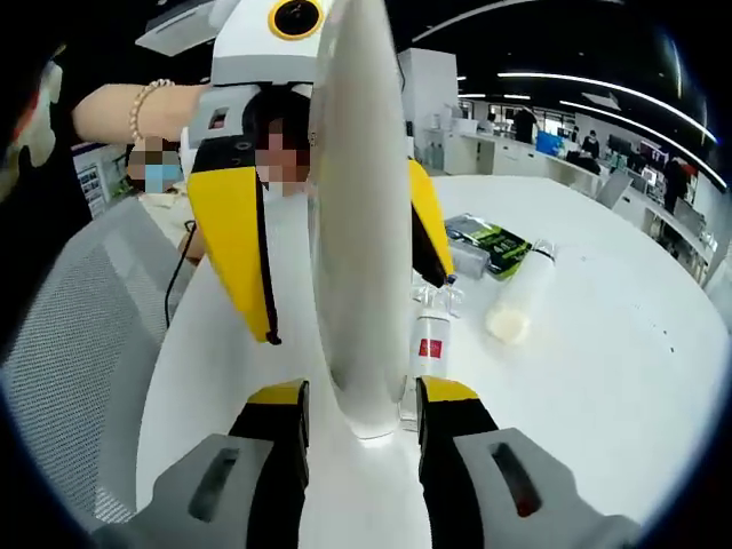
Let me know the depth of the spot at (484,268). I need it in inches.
10 in

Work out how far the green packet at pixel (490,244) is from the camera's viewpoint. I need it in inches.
12 in

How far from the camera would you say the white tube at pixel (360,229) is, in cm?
6 cm

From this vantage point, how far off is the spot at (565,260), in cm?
27 cm

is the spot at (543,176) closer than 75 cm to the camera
no

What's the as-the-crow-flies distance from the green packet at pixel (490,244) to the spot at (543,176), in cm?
241 cm

